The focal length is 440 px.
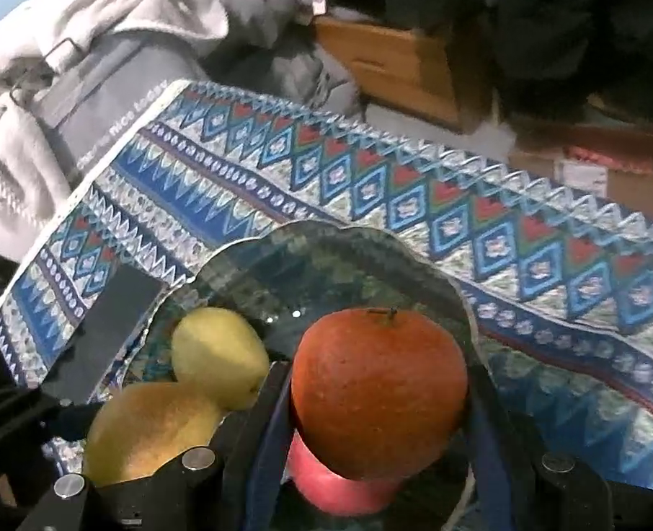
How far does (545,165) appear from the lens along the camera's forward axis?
547 millimetres

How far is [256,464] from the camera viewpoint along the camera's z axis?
0.079m

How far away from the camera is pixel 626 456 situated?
177 mm

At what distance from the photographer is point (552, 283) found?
9.97 inches

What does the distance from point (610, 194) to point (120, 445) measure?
609mm

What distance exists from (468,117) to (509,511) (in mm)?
814

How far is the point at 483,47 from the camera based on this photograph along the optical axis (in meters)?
0.674

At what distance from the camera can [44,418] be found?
0.611 feet

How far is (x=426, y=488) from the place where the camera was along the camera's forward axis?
200mm

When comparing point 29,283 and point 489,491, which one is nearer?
point 489,491

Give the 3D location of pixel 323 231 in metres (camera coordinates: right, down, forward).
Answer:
(-0.002, -0.022, 0.294)

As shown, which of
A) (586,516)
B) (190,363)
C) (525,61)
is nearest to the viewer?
(586,516)

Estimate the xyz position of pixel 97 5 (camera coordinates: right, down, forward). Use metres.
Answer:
(-0.298, -0.321, 0.436)

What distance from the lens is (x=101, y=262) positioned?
16.78 inches

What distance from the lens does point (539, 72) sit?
40.4 centimetres

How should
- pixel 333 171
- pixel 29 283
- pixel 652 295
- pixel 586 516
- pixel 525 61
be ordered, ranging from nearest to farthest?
pixel 586 516 < pixel 652 295 < pixel 333 171 < pixel 525 61 < pixel 29 283

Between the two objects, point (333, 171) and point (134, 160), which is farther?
point (134, 160)

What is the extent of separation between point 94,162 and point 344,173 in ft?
1.170

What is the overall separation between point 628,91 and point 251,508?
0.782m

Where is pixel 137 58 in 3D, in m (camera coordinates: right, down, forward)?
(-0.247, -0.259, 0.485)

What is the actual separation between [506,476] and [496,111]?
0.849 meters

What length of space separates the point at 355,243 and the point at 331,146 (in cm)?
12.5

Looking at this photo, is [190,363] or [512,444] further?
[190,363]
